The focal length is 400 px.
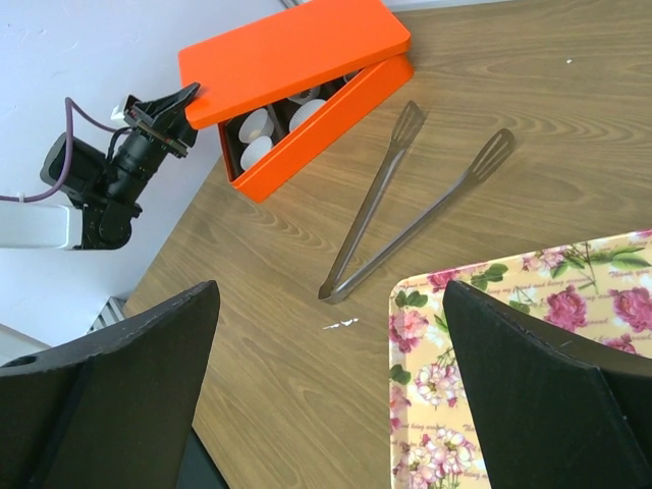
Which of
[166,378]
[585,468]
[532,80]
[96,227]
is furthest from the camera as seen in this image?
[96,227]

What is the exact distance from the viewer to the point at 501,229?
0.398 meters

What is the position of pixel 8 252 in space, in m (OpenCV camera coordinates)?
(-0.563, 0.007, 0.689)

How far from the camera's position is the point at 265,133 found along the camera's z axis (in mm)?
695

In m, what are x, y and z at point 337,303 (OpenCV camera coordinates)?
(0.009, 0.066, 0.480)

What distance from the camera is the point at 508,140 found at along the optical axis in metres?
0.435

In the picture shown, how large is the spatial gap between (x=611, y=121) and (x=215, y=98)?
467 mm

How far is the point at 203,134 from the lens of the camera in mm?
831

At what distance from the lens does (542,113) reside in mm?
425

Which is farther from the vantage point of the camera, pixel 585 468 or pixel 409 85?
pixel 409 85

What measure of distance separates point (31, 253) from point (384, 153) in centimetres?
65.1

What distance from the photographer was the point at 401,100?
1.849ft

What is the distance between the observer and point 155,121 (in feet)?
1.750

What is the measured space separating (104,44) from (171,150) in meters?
0.281

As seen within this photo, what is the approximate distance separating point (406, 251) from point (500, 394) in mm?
353

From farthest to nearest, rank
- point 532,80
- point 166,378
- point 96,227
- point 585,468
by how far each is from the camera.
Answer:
point 96,227 → point 532,80 → point 166,378 → point 585,468

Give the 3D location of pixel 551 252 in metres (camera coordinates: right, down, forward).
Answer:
(0.195, 0.004, 0.349)

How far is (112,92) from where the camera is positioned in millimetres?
703

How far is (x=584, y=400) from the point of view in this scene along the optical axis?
7.0 centimetres

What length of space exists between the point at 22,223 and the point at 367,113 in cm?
47.2

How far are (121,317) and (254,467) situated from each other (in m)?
0.467

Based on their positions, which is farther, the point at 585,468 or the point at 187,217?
the point at 187,217
